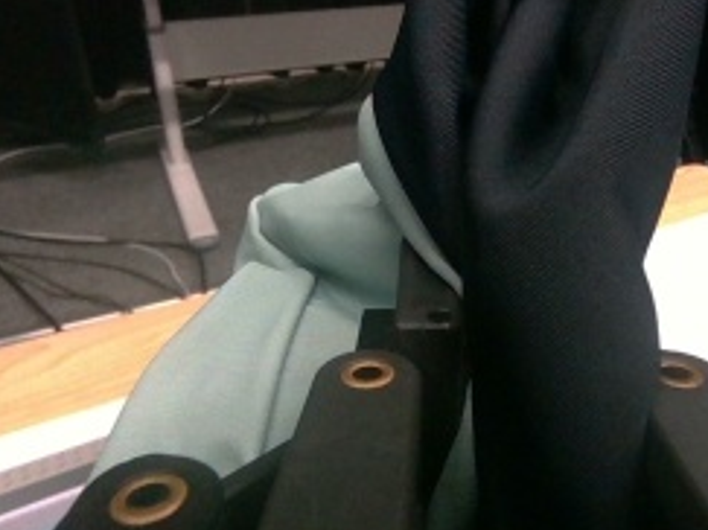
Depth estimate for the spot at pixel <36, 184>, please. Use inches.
67.4 in

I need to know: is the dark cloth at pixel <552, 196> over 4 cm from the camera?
Yes

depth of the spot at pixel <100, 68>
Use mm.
1680 mm

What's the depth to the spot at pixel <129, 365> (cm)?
44.0 cm

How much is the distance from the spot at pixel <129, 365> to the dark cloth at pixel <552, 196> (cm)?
41.7 cm

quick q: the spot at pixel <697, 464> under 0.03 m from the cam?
No

